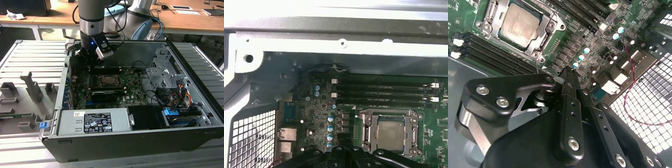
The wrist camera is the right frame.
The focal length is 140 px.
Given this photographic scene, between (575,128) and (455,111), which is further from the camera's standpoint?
(455,111)

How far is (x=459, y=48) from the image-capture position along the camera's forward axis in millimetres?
181

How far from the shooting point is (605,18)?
0.526ft

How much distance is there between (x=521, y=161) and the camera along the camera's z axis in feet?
0.175

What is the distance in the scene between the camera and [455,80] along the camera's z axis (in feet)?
0.584

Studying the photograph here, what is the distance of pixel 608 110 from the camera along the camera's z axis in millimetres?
111

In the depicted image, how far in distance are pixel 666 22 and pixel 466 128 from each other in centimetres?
21.5

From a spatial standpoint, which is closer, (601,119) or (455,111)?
(601,119)

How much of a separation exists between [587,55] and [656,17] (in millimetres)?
98

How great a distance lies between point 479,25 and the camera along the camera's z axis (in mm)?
183

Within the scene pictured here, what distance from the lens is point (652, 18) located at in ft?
0.579

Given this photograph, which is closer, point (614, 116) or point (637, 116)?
point (614, 116)

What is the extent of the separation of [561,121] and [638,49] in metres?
0.170

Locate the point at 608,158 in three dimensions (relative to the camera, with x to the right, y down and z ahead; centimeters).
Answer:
(2.3, 3.5, 6.3)

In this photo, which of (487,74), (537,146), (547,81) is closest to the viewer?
(537,146)

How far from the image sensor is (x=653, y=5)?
0.552 feet

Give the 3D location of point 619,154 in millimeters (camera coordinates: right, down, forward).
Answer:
(29, 35, 67)

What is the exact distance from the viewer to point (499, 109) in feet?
0.215

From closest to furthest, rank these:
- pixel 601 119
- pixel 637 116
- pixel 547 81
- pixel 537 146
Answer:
pixel 537 146
pixel 601 119
pixel 547 81
pixel 637 116

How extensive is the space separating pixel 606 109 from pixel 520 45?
145 mm

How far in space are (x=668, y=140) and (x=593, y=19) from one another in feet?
0.493

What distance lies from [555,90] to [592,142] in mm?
50

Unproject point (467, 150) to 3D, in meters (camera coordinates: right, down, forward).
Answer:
(-0.088, 0.064, 0.131)
